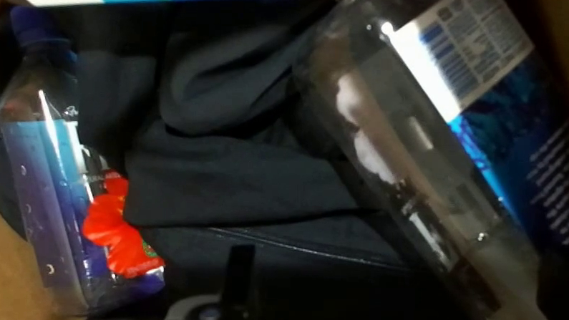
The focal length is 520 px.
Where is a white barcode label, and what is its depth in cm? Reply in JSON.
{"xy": [464, 44], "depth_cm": 15.6}
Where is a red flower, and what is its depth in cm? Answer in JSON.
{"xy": [133, 258], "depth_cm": 29.6}
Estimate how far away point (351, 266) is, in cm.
23.6
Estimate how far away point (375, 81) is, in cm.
16.0
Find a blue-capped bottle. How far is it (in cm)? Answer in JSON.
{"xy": [101, 268], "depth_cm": 29.1}
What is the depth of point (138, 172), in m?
0.249
